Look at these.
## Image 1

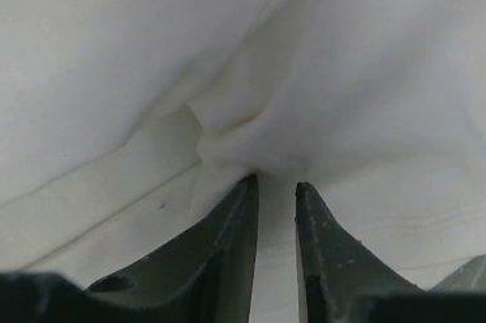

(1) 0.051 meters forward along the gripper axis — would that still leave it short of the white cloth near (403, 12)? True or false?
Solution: False.
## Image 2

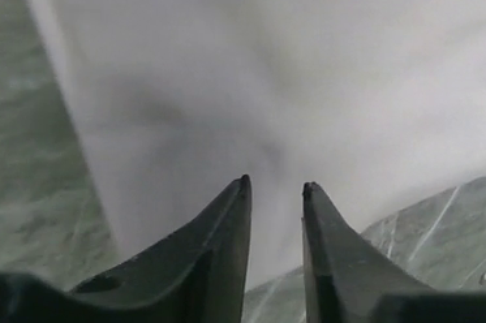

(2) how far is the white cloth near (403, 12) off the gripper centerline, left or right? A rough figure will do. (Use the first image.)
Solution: 0.04 meters to the right.
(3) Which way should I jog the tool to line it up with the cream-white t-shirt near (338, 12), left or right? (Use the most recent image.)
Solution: Right.
